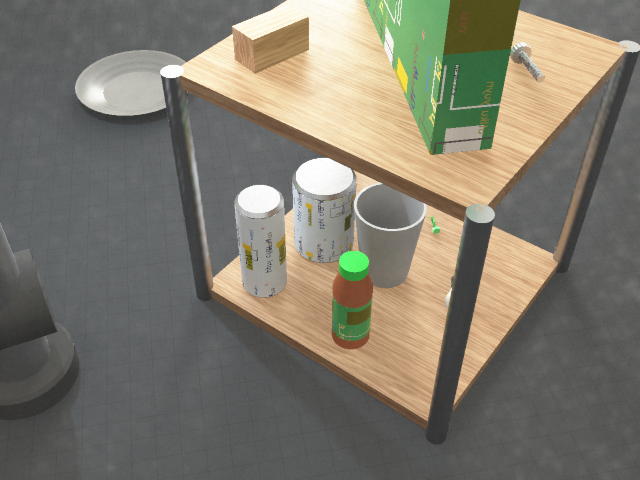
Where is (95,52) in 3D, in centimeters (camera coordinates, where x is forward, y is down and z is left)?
(132.1, -31.7, 38.0)

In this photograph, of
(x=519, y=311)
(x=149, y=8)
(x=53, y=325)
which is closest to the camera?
(x=53, y=325)

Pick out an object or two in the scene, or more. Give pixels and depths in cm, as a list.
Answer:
- block (271, 38): 70.5 cm
- cup (388, 243): 85.6 cm

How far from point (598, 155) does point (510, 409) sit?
0.936ft

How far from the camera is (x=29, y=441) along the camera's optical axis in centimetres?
79.3

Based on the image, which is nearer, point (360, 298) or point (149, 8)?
point (360, 298)

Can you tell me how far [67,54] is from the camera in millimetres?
1317

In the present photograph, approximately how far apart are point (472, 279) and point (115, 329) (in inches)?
18.00

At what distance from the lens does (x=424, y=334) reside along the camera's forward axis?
34.37 inches

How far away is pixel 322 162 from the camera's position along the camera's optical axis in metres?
0.915

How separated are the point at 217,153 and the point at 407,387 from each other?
47.9 cm

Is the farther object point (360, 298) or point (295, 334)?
point (295, 334)

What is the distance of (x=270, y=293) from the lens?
0.902m

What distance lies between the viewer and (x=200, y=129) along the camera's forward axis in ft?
3.833

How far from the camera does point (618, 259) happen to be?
0.978 meters

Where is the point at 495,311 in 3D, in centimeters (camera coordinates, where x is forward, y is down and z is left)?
(89.7, 8.2, -20.2)

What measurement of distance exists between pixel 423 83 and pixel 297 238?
14.06 inches

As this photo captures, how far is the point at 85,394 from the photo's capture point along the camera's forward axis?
83.3cm
